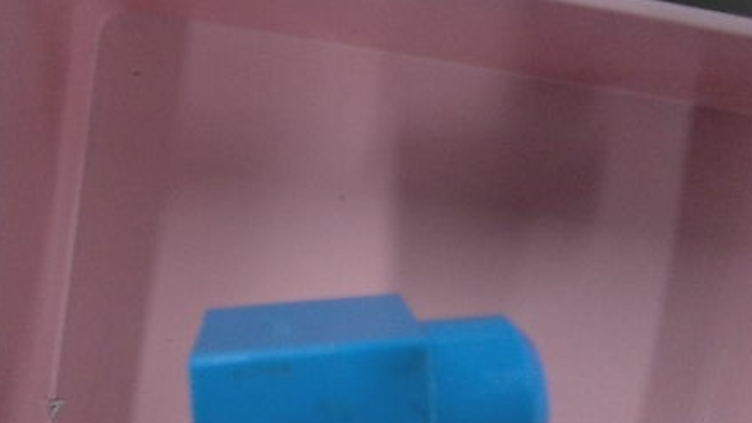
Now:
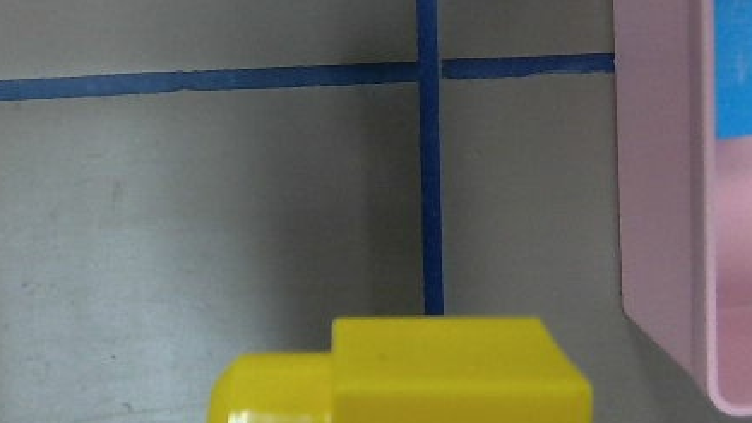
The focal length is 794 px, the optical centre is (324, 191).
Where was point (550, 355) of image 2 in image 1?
moved
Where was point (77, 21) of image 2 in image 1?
out of view
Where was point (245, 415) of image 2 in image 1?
moved
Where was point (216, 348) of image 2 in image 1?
out of view
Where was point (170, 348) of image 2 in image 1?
out of view
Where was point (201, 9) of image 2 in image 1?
out of view
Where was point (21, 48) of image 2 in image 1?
out of view
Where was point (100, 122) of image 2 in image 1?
out of view
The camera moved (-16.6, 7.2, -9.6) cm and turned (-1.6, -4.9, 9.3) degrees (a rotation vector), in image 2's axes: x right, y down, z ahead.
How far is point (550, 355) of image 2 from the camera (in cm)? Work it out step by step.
Match in image 1: it moved, so can't triangulate
Depth: about 13.4 cm
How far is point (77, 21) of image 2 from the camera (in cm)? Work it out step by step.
Match in image 1: out of view, so can't triangulate
Depth: about 36.5 cm
